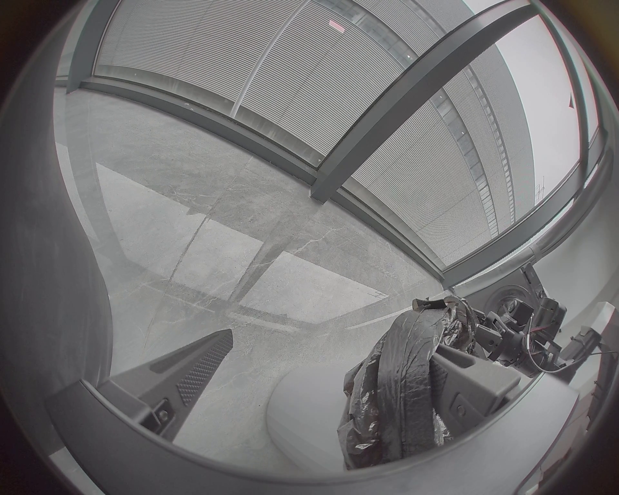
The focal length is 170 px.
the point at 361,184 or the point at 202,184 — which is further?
the point at 361,184

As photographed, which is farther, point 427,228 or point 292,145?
point 427,228

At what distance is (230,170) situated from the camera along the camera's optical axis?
1.440ft

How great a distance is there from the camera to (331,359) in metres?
0.315

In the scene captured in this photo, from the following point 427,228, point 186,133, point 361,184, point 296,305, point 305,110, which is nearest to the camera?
point 296,305

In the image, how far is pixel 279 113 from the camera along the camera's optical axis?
1.708 ft

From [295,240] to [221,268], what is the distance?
0.206 m

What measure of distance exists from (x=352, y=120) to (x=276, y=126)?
293mm

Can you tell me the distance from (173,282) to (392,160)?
0.840 meters

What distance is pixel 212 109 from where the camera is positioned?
47.4cm

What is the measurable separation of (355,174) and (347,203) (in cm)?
14.5

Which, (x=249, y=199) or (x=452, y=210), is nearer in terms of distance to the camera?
(x=249, y=199)

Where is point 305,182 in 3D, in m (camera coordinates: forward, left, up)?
(0.644, 0.018, 0.264)

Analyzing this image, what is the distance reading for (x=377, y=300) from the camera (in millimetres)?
518

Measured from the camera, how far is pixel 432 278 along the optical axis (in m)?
1.108

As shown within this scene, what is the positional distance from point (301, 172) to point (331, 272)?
0.404 m

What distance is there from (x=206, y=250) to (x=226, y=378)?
0.225 metres

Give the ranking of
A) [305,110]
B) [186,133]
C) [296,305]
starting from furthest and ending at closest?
[305,110]
[186,133]
[296,305]

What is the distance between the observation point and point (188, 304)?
0.223 m

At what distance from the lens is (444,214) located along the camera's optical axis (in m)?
0.827

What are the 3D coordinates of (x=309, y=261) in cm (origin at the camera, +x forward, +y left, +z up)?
(43.3, 0.1, -3.4)

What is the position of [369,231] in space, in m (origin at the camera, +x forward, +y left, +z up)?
(0.768, -0.285, 0.079)

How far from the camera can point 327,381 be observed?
27.9 centimetres
